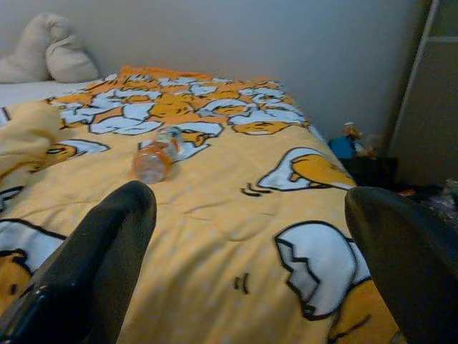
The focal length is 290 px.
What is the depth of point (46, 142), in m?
0.508
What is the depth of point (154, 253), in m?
0.344
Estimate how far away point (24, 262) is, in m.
0.330
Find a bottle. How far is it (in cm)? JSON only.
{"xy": [153, 160], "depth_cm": 43.2}
